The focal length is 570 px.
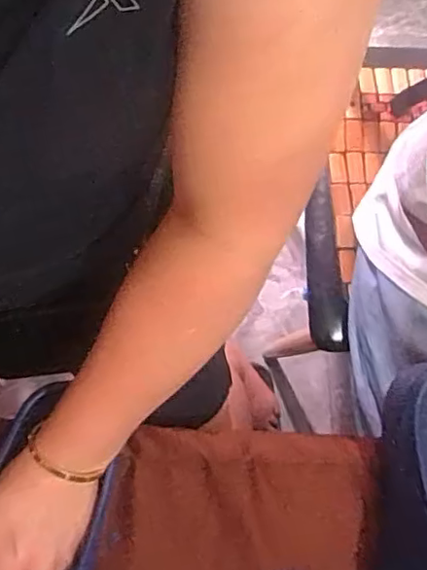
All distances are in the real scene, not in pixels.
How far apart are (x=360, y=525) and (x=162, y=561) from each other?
158mm

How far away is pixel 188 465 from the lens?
1.605 feet

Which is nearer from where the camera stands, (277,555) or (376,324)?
(277,555)

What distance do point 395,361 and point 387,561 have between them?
0.23 meters

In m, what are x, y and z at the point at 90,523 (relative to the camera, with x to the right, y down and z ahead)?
(-0.090, 0.171, 0.421)

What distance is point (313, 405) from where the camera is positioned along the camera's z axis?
1.15 m

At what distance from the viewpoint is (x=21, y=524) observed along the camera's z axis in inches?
15.36

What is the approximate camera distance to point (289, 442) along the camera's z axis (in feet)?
1.63

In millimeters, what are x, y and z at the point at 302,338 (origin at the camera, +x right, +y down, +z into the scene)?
(167, 98, 1139)

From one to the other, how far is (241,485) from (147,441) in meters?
0.09

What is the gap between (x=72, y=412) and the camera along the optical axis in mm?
391

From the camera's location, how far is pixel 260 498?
1.581 ft

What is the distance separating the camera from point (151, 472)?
48.7cm

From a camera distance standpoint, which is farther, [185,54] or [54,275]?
[54,275]

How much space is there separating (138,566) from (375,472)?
0.20 metres

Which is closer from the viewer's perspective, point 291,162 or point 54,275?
point 291,162

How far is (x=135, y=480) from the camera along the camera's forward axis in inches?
19.07

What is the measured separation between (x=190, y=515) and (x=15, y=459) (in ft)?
0.51

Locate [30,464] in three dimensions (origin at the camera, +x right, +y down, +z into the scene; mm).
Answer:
(-130, 126, 406)

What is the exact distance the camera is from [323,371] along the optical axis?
1164 mm

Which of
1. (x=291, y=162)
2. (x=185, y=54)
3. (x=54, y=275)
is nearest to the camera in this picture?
(x=185, y=54)

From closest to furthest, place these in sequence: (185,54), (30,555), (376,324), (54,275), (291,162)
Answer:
(185,54), (291,162), (30,555), (54,275), (376,324)

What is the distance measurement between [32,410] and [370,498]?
27.4cm
